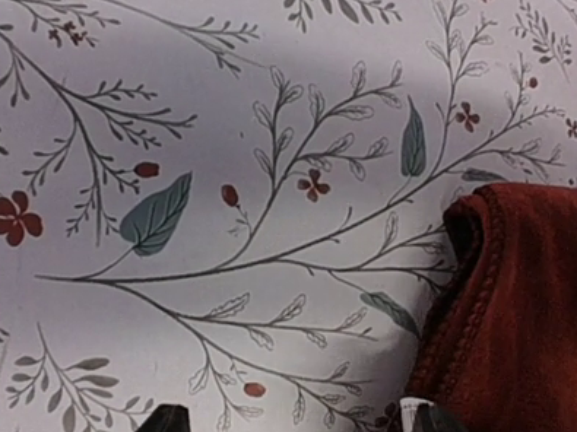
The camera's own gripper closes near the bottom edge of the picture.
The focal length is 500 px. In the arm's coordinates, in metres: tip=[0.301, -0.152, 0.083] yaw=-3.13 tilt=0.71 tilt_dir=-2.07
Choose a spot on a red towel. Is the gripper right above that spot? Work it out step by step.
Red towel: pixel (557, 318)
Where the gripper would land: (214, 357)
Offset right in the image ≈ 0.135 m
Offset up in the image ≈ 0.007 m
Image right, in the arm's axes = (cos(yaw), sin(yaw)) = (cos(-3.13), sin(-3.13)) = (-1.000, -0.012)
Image up, in the arm's axes = (-sin(yaw), cos(yaw)) = (0.012, -1.000)
Move = offset right × image right + offset up × image up = 0.135 × (-1.000, -0.012) + 0.007 × (0.012, -1.000) = (-0.135, -0.009) m
Goal = tip + move = (0.301, -0.152) + (-0.135, -0.009) = (0.166, -0.161) m
Distance to move = √((-0.135)² + (-0.009)²) = 0.135 m
Lined up (within 0.02 m)? 0.135 ≥ 0.02, so no
